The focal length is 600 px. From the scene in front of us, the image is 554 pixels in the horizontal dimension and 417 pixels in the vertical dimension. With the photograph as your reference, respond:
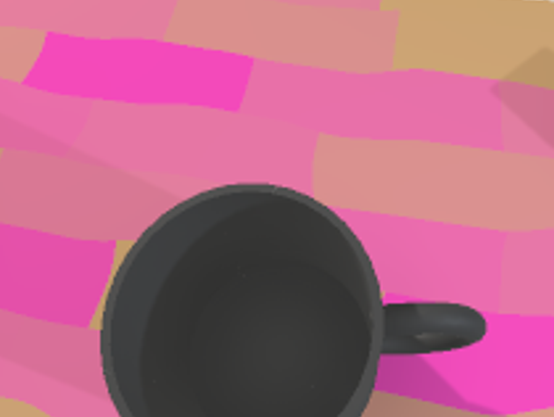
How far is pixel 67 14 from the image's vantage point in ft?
1.16

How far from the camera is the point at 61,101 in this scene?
332mm

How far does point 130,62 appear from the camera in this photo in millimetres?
335

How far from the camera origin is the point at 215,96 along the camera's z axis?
321 millimetres

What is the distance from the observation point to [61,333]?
0.953 ft

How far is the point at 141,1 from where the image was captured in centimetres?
34.9

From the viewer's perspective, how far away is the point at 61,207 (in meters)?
0.31

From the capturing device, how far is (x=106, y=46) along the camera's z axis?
0.34 meters

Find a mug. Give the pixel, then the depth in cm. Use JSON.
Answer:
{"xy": [254, 331], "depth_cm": 27.4}
